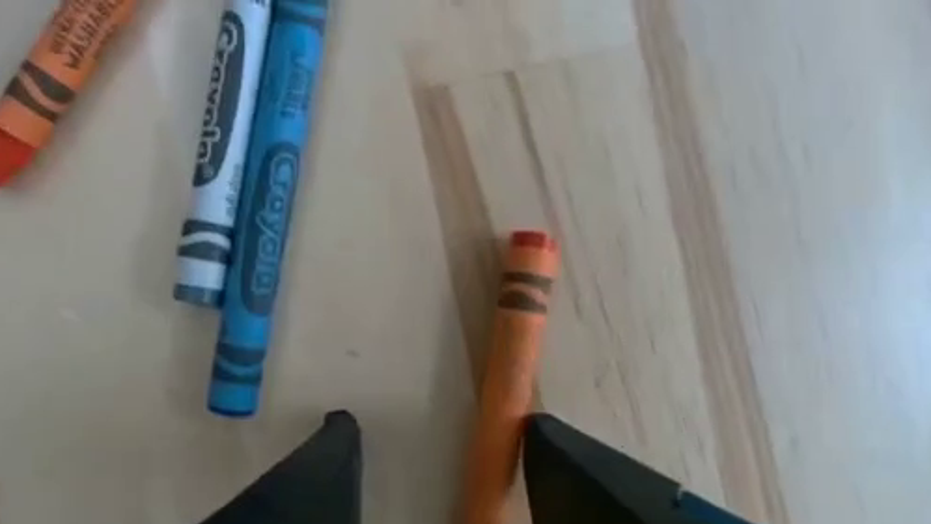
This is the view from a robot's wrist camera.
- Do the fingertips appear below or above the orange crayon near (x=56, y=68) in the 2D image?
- In the 2D image, the fingertips are below the orange crayon near (x=56, y=68).
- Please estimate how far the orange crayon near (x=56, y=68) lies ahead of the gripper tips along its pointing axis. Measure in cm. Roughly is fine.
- Depth-wise, along the approach, the orange crayon near (x=56, y=68) lies in front of the fingers by 1 centimetre.
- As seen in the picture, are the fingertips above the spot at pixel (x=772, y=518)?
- Yes.
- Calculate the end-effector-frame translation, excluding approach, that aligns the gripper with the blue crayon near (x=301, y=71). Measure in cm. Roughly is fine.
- Lining up the fingers on the blue crayon near (x=301, y=71) means moving them 3 centimetres left and 6 centimetres up.
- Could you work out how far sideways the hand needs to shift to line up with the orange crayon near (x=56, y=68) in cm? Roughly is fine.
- The off-center distance of the orange crayon near (x=56, y=68) from the gripper centerline is 7 centimetres left.
